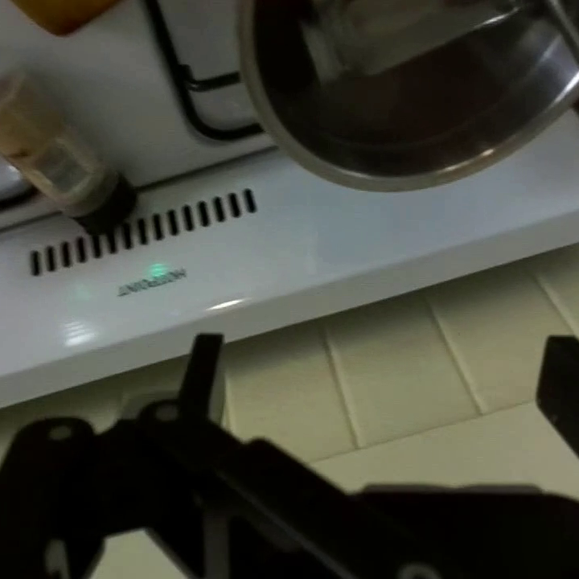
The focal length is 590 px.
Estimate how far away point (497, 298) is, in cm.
43.2
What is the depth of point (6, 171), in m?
0.40
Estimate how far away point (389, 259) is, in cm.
37.6
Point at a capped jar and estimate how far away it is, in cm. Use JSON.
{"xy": [55, 148], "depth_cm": 34.3}
